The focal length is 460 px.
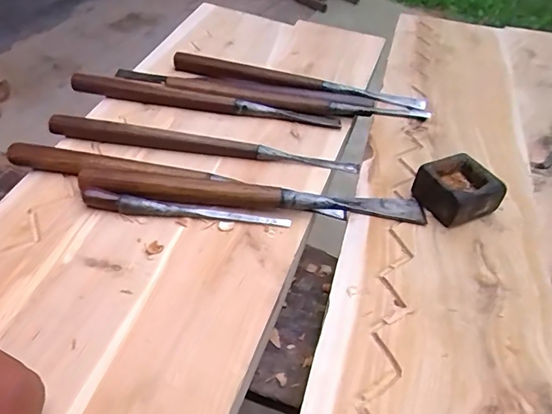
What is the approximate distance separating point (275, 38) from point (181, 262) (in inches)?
14.58

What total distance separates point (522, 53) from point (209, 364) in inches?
22.41

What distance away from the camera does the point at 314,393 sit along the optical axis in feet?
0.78

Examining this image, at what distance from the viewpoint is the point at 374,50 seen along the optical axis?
57.5 cm

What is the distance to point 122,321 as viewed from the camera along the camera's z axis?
0.27 metres

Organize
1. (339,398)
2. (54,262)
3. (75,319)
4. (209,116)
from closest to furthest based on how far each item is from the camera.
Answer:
1. (339,398)
2. (75,319)
3. (54,262)
4. (209,116)

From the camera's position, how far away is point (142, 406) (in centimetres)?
23.4

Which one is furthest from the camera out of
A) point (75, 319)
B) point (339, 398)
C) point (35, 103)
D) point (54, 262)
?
point (35, 103)

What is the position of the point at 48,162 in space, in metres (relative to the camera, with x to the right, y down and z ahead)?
(-0.169, -0.033, 0.340)

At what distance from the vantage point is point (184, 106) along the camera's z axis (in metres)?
0.44

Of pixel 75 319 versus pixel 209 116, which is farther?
pixel 209 116

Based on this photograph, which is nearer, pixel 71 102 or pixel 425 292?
pixel 425 292

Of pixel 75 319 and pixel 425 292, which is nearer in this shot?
pixel 75 319

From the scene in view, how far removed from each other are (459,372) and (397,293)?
5.8 centimetres

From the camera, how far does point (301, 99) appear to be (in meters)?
0.45

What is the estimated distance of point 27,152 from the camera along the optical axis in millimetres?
338

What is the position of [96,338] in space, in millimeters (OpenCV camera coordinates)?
(-101, 73, 256)

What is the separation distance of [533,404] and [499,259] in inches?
4.09

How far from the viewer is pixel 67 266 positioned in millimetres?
290

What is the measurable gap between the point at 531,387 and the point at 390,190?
169 millimetres

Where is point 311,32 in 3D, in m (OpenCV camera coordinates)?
(0.050, -0.242, 0.635)

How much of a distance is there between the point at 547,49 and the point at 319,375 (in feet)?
1.78

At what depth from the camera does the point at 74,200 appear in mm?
334
